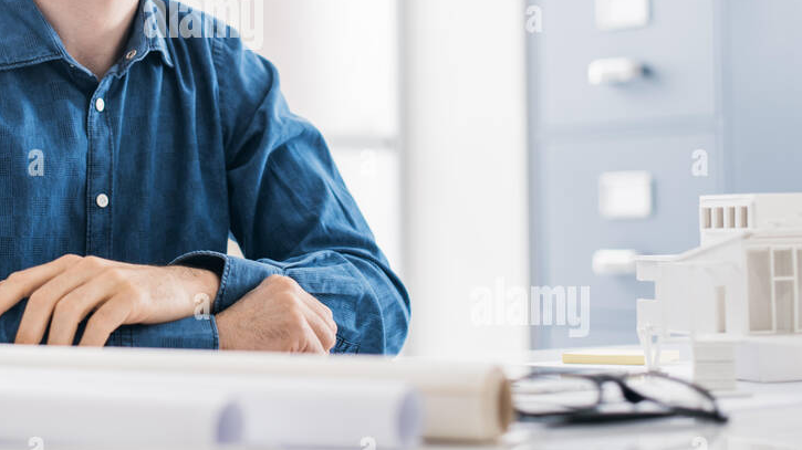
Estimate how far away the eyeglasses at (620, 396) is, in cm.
78.8
